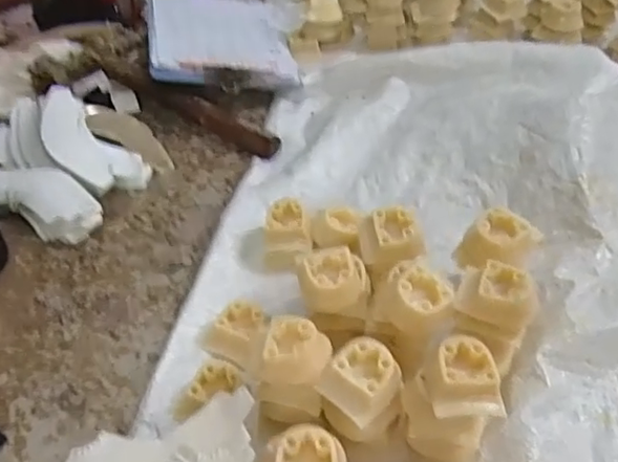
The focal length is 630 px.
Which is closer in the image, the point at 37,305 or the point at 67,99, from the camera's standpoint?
the point at 37,305

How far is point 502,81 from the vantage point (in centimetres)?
57.2

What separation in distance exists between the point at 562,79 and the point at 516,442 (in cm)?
33.1

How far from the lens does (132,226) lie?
0.521 metres

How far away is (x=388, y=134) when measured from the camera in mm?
569

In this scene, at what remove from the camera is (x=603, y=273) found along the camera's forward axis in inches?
18.40

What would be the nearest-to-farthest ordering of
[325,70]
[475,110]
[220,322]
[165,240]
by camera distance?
[220,322]
[165,240]
[475,110]
[325,70]

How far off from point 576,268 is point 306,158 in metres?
0.238

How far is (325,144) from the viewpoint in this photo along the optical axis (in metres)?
0.564

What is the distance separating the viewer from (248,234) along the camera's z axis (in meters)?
0.488

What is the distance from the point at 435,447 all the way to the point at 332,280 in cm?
11.5

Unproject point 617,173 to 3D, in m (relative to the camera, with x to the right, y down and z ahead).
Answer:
(0.262, -0.049, 0.525)

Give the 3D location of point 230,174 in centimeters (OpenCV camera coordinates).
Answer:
(-7.0, -5.1, 56.3)

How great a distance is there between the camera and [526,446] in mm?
370

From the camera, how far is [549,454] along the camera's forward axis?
375mm

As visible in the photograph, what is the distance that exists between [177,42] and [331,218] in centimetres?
29.6

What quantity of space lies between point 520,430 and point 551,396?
0.110ft

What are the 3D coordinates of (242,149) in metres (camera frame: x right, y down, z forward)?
(-0.061, -0.075, 0.576)

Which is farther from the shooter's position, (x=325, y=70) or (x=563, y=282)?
(x=325, y=70)

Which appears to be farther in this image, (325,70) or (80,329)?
(325,70)

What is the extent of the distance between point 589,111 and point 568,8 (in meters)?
0.175

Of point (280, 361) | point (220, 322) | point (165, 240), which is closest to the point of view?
point (280, 361)

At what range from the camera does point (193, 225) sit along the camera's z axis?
52.0 centimetres
